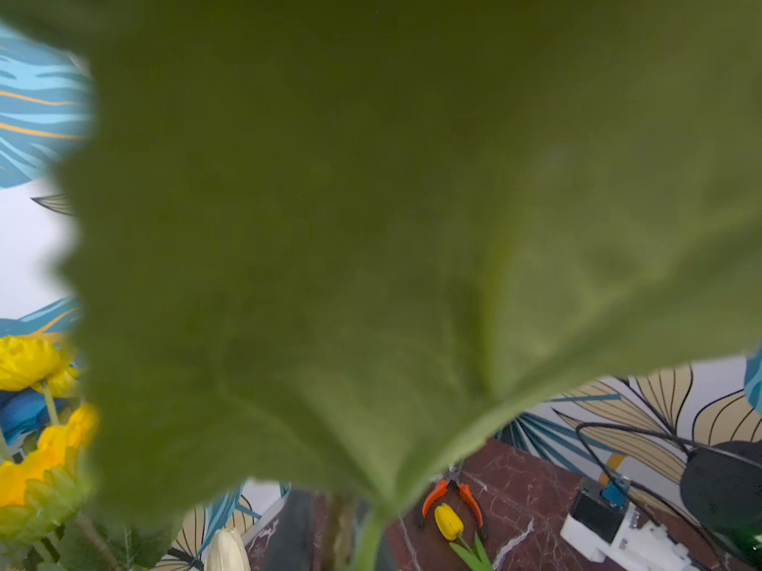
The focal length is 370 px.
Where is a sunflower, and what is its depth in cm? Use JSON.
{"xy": [26, 496], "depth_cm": 17.8}
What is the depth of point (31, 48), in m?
0.41
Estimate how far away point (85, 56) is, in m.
0.08
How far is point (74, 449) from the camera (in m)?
0.19
